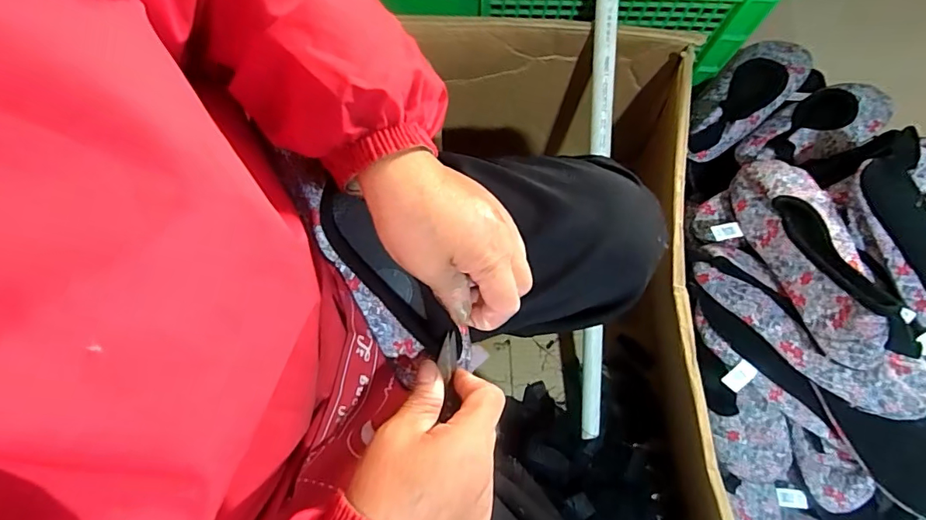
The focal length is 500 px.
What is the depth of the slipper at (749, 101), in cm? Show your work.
Edge pixels: (688, 160), (807, 49)
Actual size across the view ≈ 22.3 cm
Size in the image = √((807 - 688)² + (160 - 49)²) = 163 px
Depth = focal length × actual size / size in the image = 500 × 22.3 / 163 = 68.4 cm
